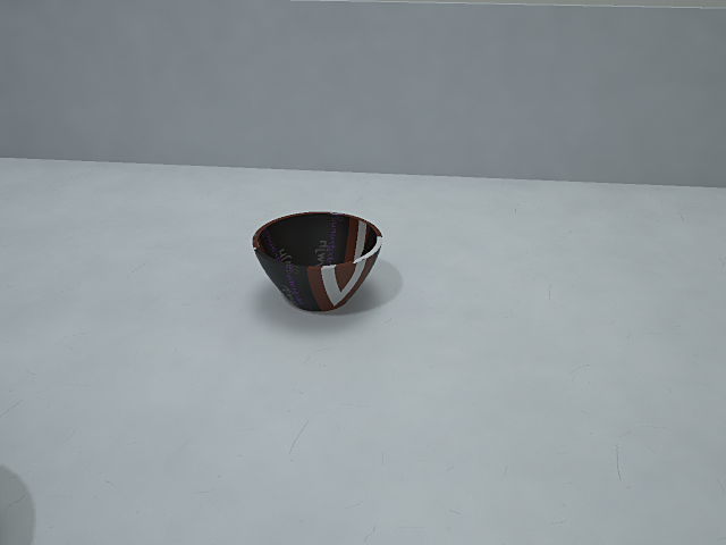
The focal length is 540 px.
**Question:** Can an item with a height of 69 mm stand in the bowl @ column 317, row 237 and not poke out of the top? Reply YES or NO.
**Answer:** NO

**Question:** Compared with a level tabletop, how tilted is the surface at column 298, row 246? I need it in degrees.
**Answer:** Approx. 63°

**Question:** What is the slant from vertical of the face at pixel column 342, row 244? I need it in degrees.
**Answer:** Approx. 26°

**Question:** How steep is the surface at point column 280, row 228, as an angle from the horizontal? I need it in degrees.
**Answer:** Approx. 75°

